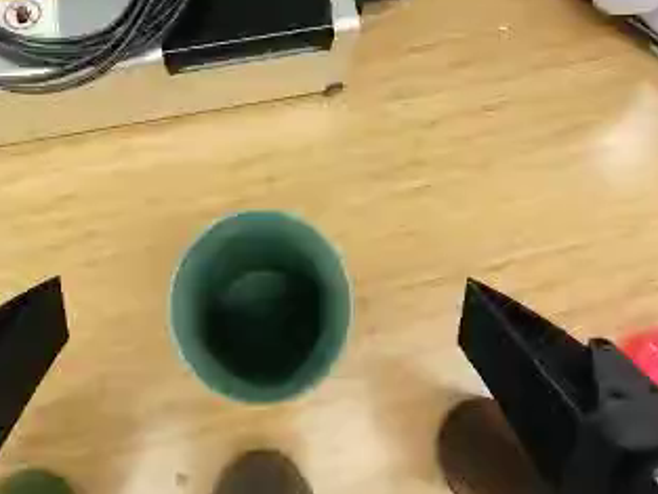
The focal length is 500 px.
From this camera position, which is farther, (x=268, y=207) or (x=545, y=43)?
(x=545, y=43)

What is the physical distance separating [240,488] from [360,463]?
0.140 meters

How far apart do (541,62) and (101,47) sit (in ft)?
1.289

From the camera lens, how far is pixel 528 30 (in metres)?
0.484

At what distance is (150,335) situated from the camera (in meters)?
0.393

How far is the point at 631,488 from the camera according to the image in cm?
11.9

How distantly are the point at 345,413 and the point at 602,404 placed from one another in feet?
0.958

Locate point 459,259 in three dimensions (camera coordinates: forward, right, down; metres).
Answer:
(0.437, 0.105, 0.008)

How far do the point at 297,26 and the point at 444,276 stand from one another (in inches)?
9.11

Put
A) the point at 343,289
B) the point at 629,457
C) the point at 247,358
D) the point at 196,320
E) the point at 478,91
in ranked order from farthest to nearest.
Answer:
the point at 478,91
the point at 247,358
the point at 196,320
the point at 343,289
the point at 629,457

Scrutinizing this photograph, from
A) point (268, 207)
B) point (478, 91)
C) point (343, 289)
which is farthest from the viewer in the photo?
point (478, 91)

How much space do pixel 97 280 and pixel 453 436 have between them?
0.291 meters

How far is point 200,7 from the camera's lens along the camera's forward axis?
33.1 cm

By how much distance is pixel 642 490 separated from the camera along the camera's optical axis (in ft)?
0.384

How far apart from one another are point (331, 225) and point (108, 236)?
0.186 meters

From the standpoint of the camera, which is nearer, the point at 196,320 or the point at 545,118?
the point at 196,320

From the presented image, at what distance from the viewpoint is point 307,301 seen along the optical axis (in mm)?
398

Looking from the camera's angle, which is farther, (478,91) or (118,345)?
(478,91)

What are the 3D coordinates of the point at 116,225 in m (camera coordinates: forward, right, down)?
(0.402, -0.178, -0.017)

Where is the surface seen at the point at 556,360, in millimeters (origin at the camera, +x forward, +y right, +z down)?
(149, 60, 29)

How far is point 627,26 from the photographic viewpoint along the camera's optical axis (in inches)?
19.61

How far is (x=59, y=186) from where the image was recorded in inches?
15.77

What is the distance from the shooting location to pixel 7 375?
136 mm
